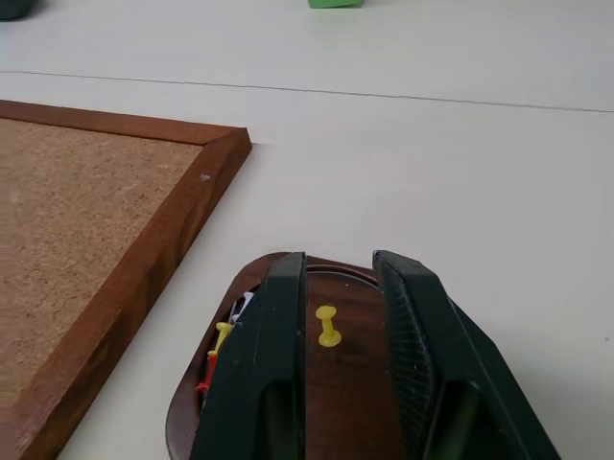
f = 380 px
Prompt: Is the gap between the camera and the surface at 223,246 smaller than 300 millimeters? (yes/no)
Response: Yes

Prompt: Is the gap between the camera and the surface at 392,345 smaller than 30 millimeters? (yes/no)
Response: No

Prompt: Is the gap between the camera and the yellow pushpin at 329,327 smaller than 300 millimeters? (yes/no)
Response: Yes

